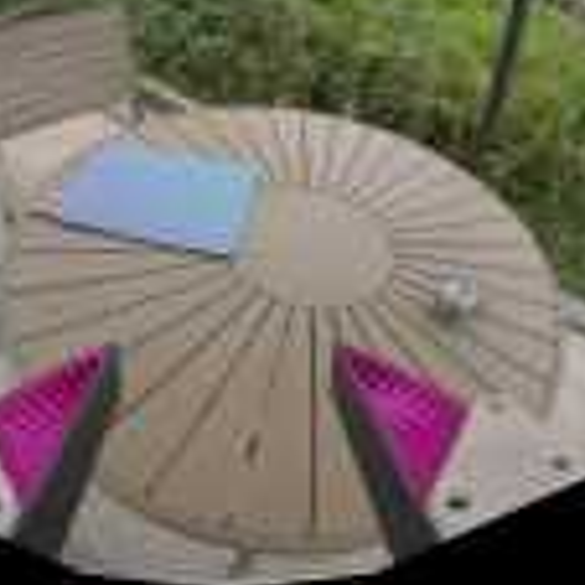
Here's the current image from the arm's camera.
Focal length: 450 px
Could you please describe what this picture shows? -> A gripper with magenta ridged fingers is held over an outdoor table with a couple of items on it, with a slatted seat and greenery behind.
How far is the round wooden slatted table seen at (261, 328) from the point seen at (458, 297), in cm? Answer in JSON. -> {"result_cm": 25.2}
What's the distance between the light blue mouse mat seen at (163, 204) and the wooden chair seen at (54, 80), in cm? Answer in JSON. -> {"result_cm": 68.6}
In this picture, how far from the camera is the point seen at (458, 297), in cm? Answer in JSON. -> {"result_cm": 55.7}
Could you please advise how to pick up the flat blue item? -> Grip it gently by one edge.
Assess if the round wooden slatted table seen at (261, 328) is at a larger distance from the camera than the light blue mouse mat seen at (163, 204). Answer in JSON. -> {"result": false}
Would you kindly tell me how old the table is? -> I'm sorry, but I can't tell the table's age from this photo.
